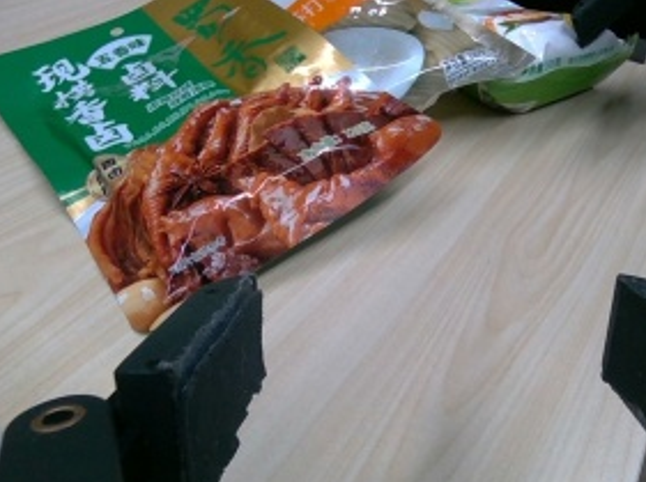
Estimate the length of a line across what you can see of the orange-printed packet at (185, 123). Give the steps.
True size ~ 15.6 cm
Edges: (62, 201), (323, 37)
Size in the image = sqrt((323 - 62)**2 + (201 - 37)**2) = 308 px
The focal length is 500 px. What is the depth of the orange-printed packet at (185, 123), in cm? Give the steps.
Depth = focal length * true size / size in the image = 500 * 15.6 / 308 = 25.3 cm
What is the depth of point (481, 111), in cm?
32.8
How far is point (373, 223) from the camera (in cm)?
24.7
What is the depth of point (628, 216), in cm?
27.0
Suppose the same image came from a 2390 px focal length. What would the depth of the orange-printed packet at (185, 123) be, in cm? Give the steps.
Depth = focal length * true size / size in the image = 2390 * 15.6 / 308 = 121.1 cm
